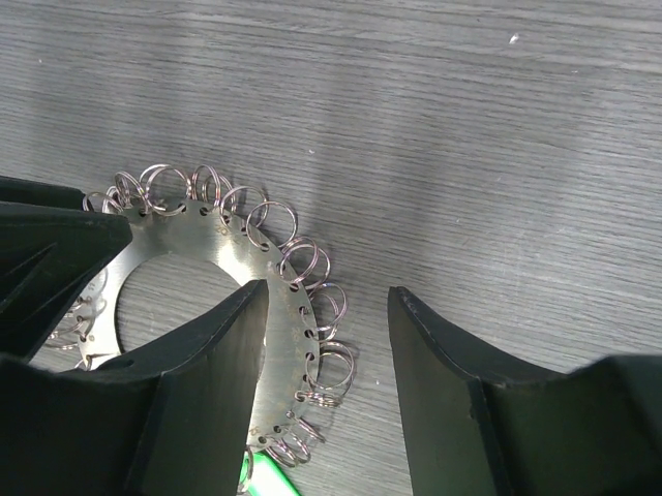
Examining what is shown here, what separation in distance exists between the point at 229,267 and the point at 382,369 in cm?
8.8

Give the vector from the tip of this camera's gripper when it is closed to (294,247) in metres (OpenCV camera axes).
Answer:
(-0.015, -0.018, 0.035)

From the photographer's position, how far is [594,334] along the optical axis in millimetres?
167

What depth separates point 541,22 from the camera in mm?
152

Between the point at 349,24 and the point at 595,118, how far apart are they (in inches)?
4.09

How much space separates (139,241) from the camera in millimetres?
204

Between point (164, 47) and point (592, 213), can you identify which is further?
point (164, 47)

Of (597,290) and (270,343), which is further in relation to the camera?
(270,343)

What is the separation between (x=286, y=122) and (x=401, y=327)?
106 mm

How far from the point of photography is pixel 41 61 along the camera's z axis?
19.8cm

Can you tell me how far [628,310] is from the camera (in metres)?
0.16

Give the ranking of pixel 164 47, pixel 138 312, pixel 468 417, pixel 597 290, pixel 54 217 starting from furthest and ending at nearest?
pixel 138 312 → pixel 164 47 → pixel 597 290 → pixel 54 217 → pixel 468 417

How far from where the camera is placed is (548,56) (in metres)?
0.15

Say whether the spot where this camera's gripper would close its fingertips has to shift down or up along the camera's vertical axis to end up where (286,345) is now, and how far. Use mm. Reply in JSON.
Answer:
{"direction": "down", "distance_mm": 30}

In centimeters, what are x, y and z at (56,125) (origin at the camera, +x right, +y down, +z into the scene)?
(-14.0, -6.2, 20.3)

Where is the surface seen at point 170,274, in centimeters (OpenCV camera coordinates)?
(-8.2, 1.4, 20.4)

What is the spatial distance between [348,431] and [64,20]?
0.792 ft

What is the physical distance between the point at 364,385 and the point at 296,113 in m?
0.13

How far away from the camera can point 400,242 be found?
17.7 cm

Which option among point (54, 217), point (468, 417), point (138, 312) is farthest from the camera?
point (138, 312)

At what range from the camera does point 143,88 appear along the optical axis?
0.623 ft

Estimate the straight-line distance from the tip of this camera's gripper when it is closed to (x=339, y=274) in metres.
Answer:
0.04

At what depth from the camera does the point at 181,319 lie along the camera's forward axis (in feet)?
0.68

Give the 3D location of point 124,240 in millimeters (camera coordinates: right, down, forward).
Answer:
(-93, -3, 181)

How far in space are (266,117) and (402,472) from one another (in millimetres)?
180

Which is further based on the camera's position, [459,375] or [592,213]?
[592,213]

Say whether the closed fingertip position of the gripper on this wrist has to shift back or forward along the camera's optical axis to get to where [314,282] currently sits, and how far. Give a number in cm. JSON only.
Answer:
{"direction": "forward", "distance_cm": 3.9}
